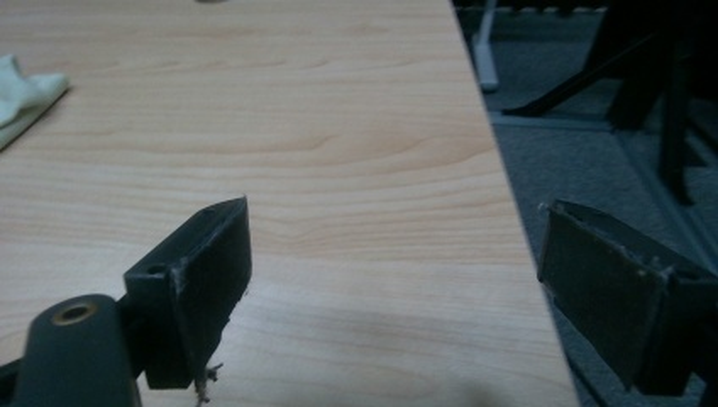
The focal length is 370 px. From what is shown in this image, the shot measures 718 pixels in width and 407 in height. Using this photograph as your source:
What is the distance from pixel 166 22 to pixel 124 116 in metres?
0.165

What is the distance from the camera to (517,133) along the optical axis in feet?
4.402

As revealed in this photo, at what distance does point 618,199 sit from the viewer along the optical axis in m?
1.096

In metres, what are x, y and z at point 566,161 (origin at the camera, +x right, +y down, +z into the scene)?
(0.695, -0.137, 1.224)

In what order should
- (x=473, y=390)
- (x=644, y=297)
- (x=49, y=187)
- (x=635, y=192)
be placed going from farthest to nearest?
(x=635, y=192) > (x=49, y=187) > (x=473, y=390) > (x=644, y=297)

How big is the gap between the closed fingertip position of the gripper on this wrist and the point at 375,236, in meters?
0.051

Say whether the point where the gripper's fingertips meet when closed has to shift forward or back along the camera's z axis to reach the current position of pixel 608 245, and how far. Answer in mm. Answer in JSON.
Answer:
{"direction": "back", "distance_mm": 40}

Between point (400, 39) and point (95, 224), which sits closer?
point (95, 224)

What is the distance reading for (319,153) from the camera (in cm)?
20.6

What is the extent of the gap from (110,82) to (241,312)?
232 millimetres

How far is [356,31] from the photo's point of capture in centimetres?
32.8

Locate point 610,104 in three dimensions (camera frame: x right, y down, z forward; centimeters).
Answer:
(98.8, -38.7, 143.2)

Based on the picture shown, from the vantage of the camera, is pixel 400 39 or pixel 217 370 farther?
pixel 400 39

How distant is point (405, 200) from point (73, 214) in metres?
0.160

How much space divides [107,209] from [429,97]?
19.7cm

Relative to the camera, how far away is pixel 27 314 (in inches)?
5.47

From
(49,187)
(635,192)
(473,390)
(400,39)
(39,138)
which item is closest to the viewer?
(473,390)

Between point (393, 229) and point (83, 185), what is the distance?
162mm

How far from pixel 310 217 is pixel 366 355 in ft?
0.226

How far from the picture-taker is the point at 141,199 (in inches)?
7.17

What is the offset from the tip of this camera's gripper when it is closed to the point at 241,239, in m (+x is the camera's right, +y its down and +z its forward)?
(-0.038, 0.003, -0.021)

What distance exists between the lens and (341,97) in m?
0.248

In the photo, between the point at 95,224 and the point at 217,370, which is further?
the point at 95,224

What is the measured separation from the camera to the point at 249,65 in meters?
0.285

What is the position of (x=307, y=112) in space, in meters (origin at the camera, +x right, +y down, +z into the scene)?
(-0.033, -0.058, 0.235)

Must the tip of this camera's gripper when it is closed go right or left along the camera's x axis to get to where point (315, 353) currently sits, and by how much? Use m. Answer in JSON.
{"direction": "left", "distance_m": 0.023}

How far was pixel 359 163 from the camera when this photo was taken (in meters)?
0.199
